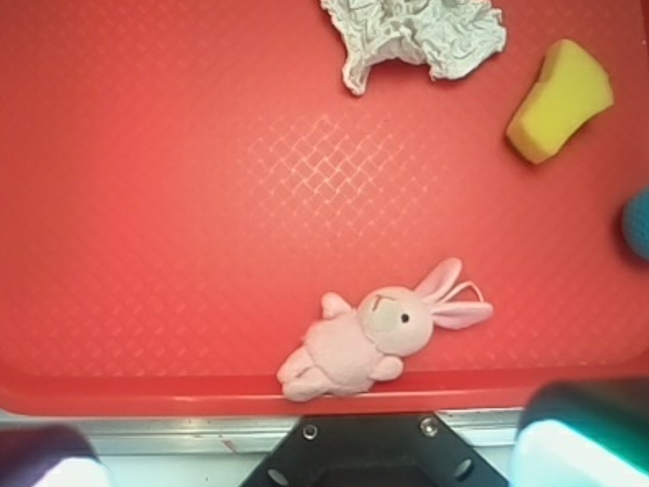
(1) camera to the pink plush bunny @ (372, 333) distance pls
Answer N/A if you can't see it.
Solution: 24.7 cm
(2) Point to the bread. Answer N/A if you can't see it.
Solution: N/A
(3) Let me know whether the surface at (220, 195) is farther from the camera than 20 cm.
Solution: yes
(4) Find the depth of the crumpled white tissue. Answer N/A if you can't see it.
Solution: 26.7 cm
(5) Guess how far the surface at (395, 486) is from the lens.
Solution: 22.8 cm
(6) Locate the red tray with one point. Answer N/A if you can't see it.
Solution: (154, 166)
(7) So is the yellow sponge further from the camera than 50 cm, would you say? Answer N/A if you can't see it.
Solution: no
